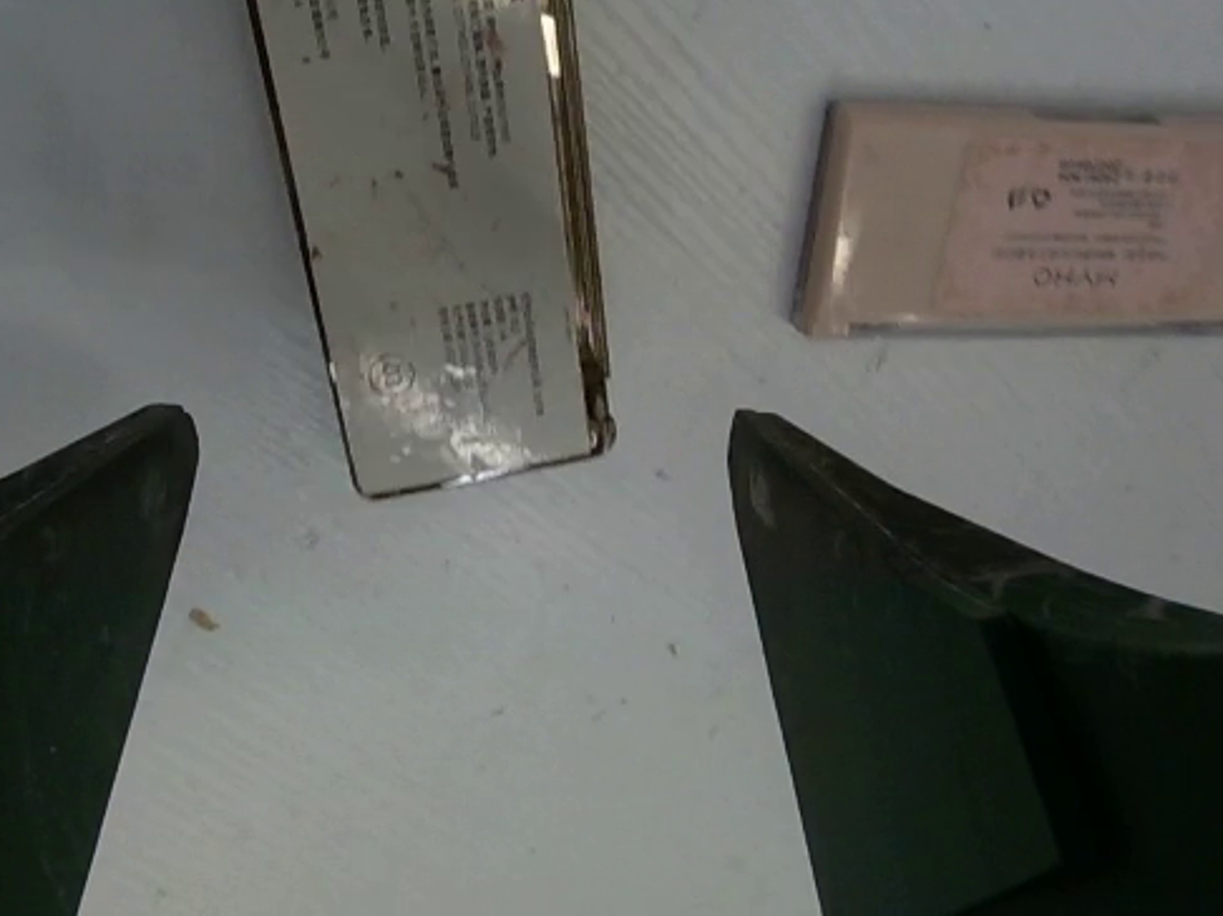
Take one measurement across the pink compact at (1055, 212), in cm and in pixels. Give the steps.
Actual size ≈ 4.6 cm
Endpoints: (1055, 111), (1055, 333)
Size in pixels = 333 − 111 = 222 px
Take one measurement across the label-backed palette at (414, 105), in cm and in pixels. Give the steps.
Actual size ≈ 5.1 cm
Endpoints: (274, 125), (578, 83)
Size in pixels = √((578 − 274)² + (125 − 83)²) = 307 px
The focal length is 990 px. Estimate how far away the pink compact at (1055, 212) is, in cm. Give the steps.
Distance = focal length × actual size ÷ size in pixels = 990 × 4.6 ÷ 222 = 20.5 cm
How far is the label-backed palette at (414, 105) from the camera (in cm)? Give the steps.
Distance = focal length × actual size ÷ size in pixels = 990 × 5.1 ÷ 307 = 16.4 cm
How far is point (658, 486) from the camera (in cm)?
21.2
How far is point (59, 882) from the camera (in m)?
0.107
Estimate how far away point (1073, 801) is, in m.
0.062
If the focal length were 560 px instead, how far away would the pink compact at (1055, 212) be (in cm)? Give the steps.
Distance = focal length × actual size ÷ size in pixels = 560 × 4.6 ÷ 222 = 11.6 cm
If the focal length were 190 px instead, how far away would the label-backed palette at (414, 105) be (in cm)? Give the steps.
Distance = focal length × actual size ÷ size in pixels = 190 × 5.1 ÷ 307 = 3.2 cm
